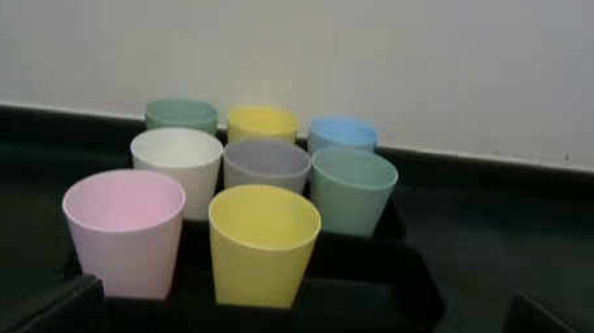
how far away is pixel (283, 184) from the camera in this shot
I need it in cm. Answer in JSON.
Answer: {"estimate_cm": 33.0}
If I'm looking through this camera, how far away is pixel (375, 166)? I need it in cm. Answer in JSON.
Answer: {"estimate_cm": 39.6}
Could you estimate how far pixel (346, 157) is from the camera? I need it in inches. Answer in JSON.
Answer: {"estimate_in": 16.0}
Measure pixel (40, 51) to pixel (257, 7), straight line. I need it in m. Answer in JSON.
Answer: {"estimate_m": 0.245}
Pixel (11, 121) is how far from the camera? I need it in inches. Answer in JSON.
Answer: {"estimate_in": 19.1}
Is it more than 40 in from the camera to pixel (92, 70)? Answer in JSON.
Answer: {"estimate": false}
